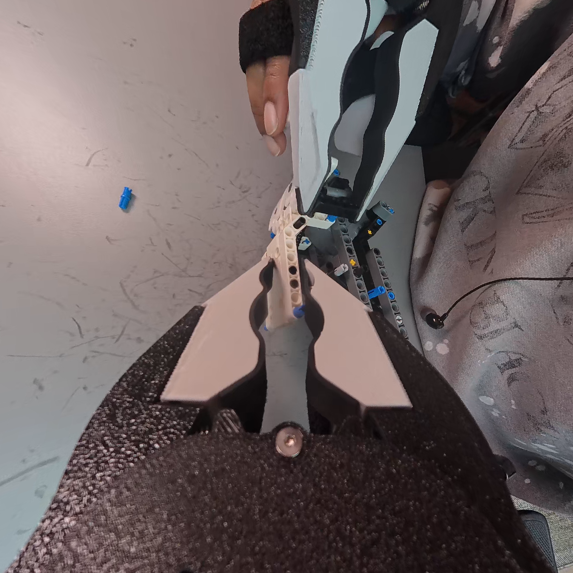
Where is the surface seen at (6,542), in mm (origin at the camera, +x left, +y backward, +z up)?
(142, -122, -130)

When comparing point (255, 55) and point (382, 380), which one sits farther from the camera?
point (255, 55)

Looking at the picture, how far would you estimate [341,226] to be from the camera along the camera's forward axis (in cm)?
16.2

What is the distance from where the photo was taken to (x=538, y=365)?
0.162 meters

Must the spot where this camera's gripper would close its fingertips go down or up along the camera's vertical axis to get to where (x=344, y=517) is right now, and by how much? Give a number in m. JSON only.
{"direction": "down", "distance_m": 0.054}

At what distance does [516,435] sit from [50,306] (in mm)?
342

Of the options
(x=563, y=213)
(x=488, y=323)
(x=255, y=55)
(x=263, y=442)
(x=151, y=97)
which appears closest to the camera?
(x=263, y=442)

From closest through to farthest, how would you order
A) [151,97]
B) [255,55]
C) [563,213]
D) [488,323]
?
[255,55]
[563,213]
[488,323]
[151,97]

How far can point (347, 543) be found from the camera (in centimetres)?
3.9

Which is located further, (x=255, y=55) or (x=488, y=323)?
(x=488, y=323)

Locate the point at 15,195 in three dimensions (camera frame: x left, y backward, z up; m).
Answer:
(0.179, -0.159, 0.061)

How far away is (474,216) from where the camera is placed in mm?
208

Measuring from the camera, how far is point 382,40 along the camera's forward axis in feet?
0.452

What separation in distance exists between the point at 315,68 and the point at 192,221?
0.425 ft

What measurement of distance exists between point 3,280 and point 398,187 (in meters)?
0.340

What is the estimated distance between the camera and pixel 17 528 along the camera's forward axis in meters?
0.125

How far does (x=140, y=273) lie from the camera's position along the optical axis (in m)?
0.171

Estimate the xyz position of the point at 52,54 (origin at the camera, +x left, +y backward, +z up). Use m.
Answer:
(0.183, -0.188, 0.182)

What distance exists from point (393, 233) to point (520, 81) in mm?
192

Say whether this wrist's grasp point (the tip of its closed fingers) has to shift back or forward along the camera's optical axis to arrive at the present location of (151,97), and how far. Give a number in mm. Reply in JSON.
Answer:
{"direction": "forward", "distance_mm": 52}

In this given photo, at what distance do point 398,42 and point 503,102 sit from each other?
0.771 ft

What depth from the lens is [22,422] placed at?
13.5cm

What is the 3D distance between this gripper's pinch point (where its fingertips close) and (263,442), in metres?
0.112

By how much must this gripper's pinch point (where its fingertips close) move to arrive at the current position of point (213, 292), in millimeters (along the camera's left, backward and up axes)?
(56, -30, -19)

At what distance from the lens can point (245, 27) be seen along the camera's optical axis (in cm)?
12.5

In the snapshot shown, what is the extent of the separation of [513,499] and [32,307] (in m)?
0.497

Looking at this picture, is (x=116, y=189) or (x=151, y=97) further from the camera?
(x=151, y=97)
